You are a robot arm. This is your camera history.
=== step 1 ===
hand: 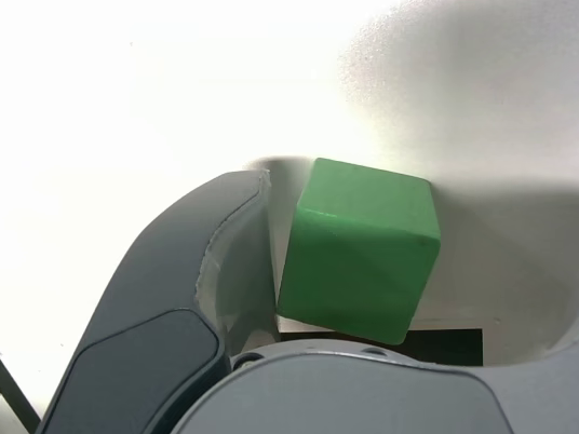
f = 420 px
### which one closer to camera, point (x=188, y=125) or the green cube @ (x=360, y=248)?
the green cube @ (x=360, y=248)

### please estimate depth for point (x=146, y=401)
60 mm

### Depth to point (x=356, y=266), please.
118 mm

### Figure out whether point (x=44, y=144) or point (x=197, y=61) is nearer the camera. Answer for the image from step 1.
point (x=197, y=61)

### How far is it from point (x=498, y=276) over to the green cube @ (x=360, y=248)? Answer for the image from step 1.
73 mm

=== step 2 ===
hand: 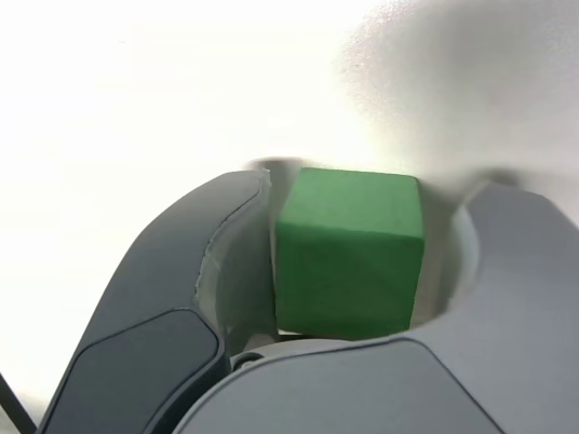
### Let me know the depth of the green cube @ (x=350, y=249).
113 mm

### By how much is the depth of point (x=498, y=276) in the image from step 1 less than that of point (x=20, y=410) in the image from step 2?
112 mm

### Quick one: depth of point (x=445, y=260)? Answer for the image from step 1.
159 mm

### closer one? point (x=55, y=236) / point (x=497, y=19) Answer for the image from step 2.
point (x=497, y=19)

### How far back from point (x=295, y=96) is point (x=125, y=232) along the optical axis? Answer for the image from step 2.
42 mm

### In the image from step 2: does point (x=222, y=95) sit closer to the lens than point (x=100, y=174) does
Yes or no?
yes

